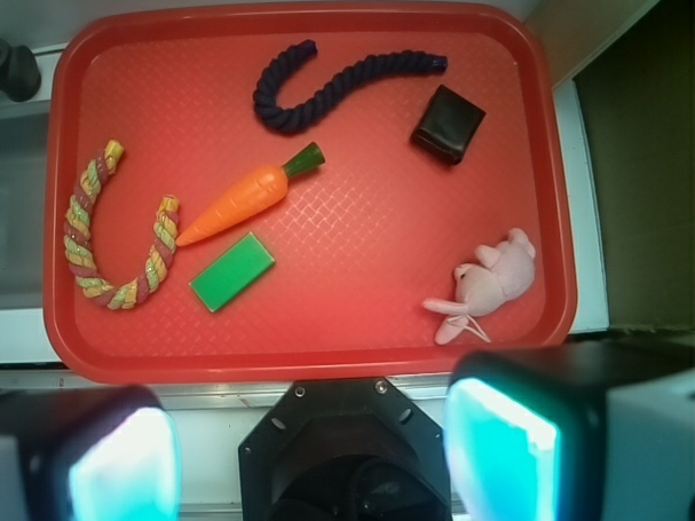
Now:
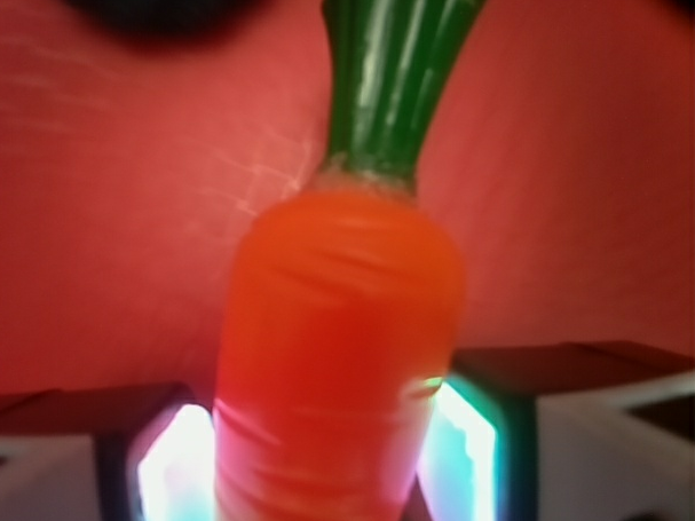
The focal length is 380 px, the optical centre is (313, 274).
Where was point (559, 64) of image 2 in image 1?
[388, 167]
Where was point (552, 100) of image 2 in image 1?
[380, 177]
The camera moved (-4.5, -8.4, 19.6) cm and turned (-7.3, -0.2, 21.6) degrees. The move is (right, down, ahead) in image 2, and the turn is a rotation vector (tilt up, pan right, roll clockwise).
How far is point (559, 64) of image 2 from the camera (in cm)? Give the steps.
Same point in image 1: (388, 167)
Lens distortion: too large to triangulate
Depth by eye ≈ 9.0 cm
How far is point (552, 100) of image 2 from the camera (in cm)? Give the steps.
Same point in image 1: (380, 177)
Lens distortion: too large to triangulate
Depth by eye ≈ 9.0 cm
